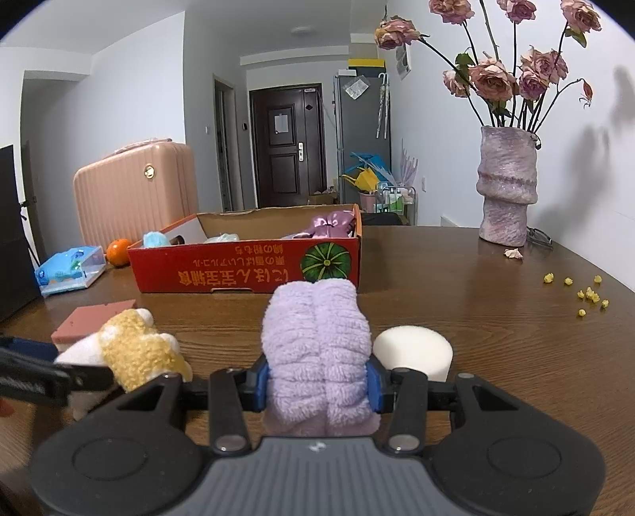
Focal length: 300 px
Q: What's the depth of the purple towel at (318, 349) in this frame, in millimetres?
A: 121
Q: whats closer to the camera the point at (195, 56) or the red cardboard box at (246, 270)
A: red cardboard box at (246, 270)
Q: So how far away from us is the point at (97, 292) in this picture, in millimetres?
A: 406
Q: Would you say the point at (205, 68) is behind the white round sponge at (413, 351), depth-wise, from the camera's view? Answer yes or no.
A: yes
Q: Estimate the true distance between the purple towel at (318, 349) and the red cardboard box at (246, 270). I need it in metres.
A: 0.256
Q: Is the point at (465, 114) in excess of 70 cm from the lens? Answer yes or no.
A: yes
